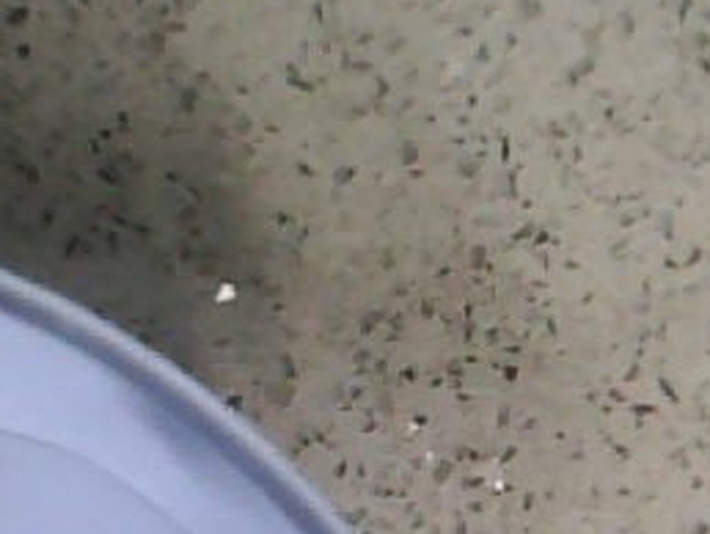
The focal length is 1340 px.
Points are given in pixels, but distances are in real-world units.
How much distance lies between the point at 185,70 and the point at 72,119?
0.056 feet

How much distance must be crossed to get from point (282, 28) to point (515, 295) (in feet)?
0.159

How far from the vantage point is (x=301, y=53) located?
0.610ft

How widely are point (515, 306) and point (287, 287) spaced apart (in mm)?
31

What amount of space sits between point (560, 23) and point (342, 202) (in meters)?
0.038

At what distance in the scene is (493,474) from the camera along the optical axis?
183 millimetres

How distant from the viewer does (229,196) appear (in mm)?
185

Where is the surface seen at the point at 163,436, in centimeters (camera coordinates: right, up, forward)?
(-2.4, -2.1, 16.4)

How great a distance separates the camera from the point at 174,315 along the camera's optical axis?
18.4 cm

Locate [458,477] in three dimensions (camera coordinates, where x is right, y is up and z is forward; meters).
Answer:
(0.014, -0.029, 0.183)

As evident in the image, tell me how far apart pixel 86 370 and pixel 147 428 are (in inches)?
0.45

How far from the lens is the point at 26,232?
0.185 metres

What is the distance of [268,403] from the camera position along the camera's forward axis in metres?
0.184

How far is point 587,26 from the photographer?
0.185 m

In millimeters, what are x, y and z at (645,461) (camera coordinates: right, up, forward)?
(39, -26, 182)

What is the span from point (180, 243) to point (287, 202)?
16 mm

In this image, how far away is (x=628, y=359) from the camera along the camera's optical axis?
0.183 meters

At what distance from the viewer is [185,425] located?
0.161 meters
